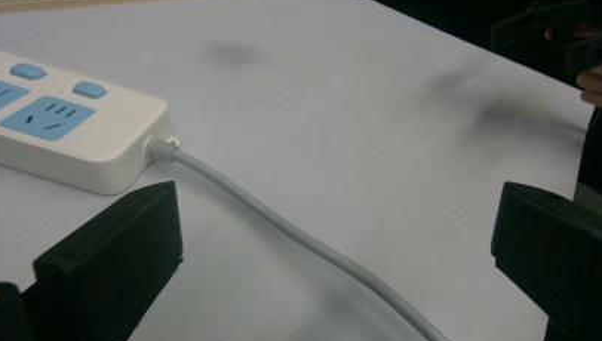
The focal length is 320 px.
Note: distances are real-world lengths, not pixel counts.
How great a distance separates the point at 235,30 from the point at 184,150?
8.86 inches

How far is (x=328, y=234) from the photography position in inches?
7.81

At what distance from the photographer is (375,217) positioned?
21.7cm

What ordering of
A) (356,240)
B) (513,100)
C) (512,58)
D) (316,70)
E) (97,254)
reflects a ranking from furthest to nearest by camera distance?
1. (512,58)
2. (513,100)
3. (316,70)
4. (356,240)
5. (97,254)

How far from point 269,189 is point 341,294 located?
8.3 cm

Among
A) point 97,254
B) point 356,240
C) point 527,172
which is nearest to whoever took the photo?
point 97,254

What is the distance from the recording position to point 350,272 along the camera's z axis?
0.161m

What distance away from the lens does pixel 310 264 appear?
0.593 feet

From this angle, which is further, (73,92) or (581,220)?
(73,92)

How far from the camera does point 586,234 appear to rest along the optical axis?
0.062 m

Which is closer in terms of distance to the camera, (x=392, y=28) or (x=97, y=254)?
(x=97, y=254)

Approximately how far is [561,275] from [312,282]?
0.123m

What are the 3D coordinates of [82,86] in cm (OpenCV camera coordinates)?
(-14.2, -5.4, 20.8)

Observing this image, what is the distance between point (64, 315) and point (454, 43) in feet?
2.007

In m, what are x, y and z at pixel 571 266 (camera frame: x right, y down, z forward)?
(0.055, 0.020, 0.064)

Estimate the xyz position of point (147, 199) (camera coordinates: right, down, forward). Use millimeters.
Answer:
(-36, 7, 75)

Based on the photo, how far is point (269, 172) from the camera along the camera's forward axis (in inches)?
8.95

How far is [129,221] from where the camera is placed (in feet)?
0.219

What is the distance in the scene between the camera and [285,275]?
0.173 m

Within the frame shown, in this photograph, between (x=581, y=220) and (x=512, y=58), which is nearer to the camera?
(x=581, y=220)

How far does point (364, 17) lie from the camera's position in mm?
530

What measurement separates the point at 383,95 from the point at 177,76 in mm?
208

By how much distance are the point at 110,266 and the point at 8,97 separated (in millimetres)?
197
